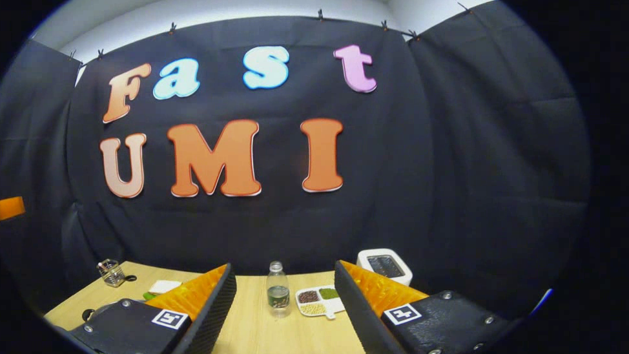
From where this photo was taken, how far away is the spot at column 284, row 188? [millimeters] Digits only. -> 730
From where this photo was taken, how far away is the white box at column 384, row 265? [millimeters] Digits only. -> 475
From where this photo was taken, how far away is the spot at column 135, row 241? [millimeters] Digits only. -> 565
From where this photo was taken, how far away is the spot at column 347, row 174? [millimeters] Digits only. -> 785
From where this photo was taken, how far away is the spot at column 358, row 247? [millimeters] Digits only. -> 808
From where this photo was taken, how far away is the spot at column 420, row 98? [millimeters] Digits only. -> 870
